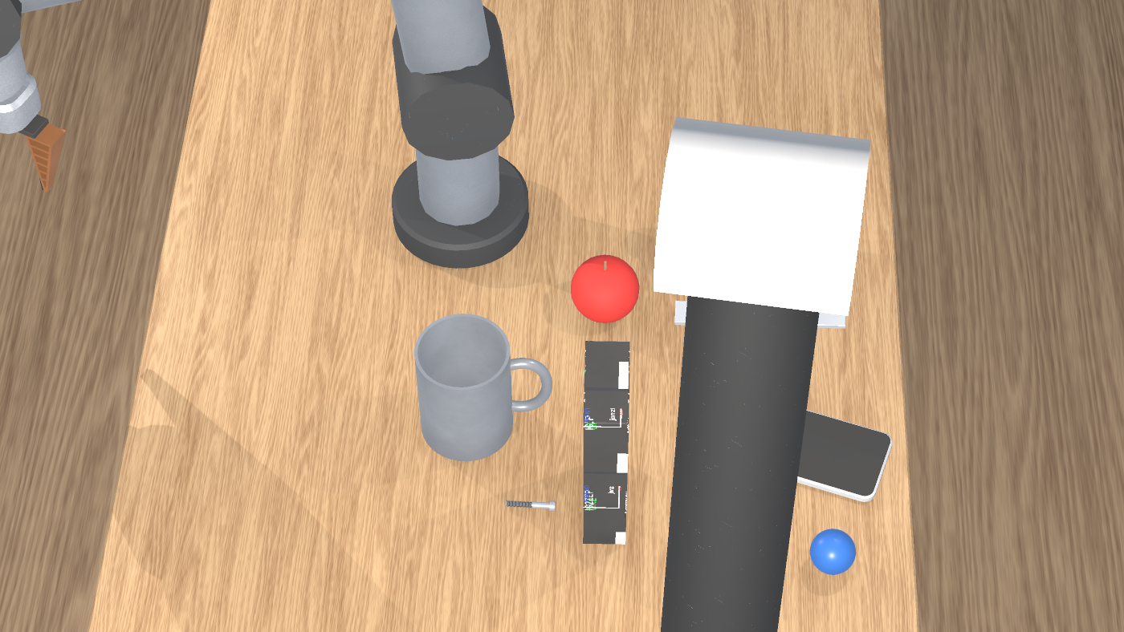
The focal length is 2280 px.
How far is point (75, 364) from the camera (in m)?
2.92
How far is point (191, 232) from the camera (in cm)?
223.0
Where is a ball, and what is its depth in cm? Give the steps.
Position in the image: (832, 552)
Opposite edges: (832, 528), (832, 574)
Size in the image = 574 - 528 = 46 px
Physical size ≈ 3.9 cm
Distance from the camera = focal length × physical size / size in the image = 2280 × 3.9 / 46 = 193.3 cm
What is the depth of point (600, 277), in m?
2.12
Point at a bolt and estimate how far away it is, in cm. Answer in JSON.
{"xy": [533, 504], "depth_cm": 202.3}
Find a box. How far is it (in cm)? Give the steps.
Position in the image: (605, 441)
Opposite edges: (583, 442), (628, 443)
Size in the image = √((628 - 583)² + (443 - 442)²) = 45 px
Physical size ≈ 3.7 cm
Distance from the camera = focal length × physical size / size in the image = 2280 × 3.7 / 45 = 187.5 cm
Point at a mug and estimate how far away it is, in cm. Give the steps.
Position in the image: (473, 408)
Opposite edges: (417, 340), (512, 429)
Size in the image = √((512 - 417)² + (429 - 340)²) = 130 px
Physical size ≈ 12.1 cm
Distance from the camera = focal length × physical size / size in the image = 2280 × 12.1 / 130 = 212.2 cm
